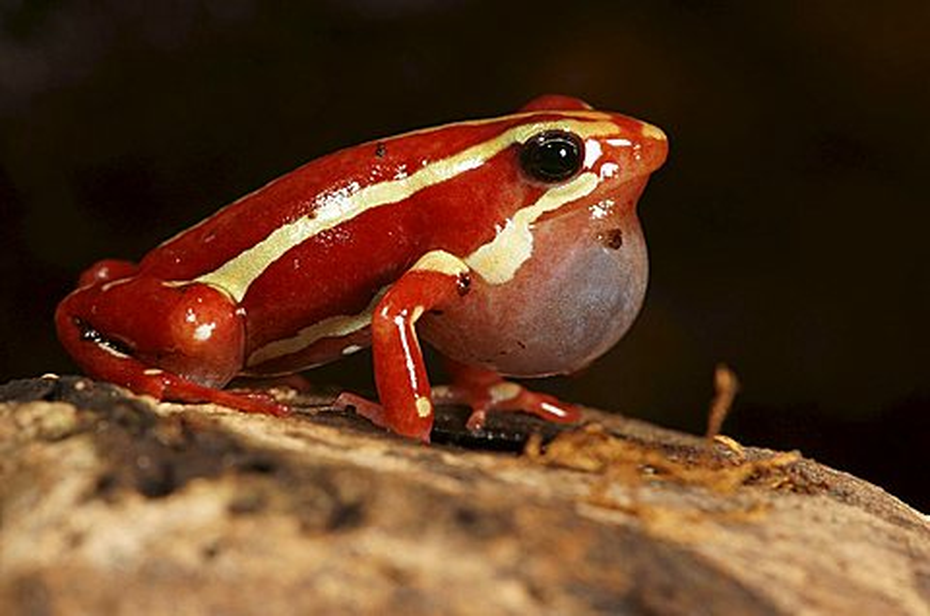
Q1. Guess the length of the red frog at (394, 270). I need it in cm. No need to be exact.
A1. around 2 cm

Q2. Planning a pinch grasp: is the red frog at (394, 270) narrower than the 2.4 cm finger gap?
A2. yes

